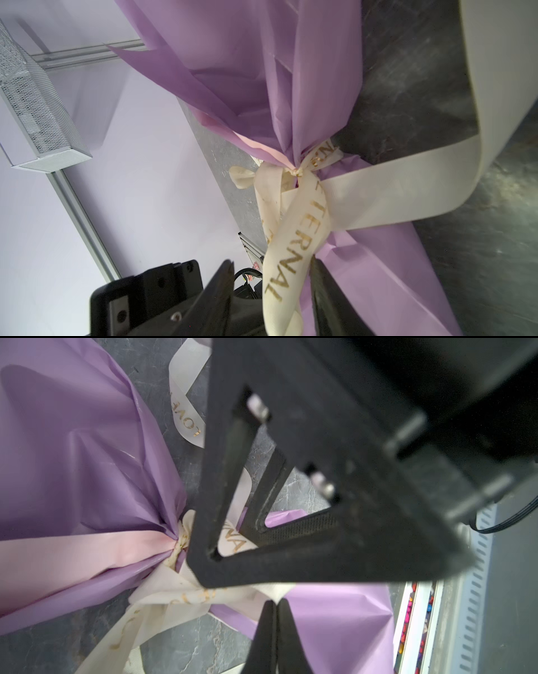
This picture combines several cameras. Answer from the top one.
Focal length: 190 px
the cream ribbon at [293, 232] side-to-side offset (inches; positive means left): -0.5
EE vertical move in image to aim at the cream ribbon at [293, 232]: up
